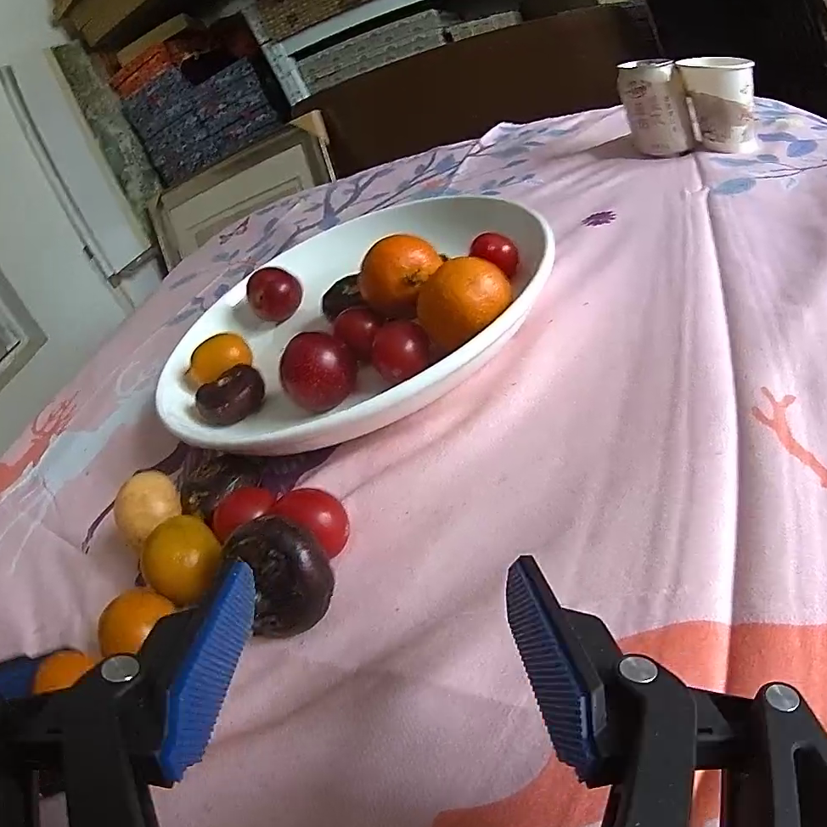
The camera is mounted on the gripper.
- So how far away from us is the small orange at (465, 294) in this picture in cm? Digits only.
= 22.3
- Quick check: width of the small orange at (465, 294) in cm? Digits only.
= 4.4
- Of the two, the cherry tomato at (310, 509) and the paper cup at (720, 87), which is closest to the camera?
= cherry tomato
- Depth to the white plate, please. In cm, please. Digits only.
= 35.2
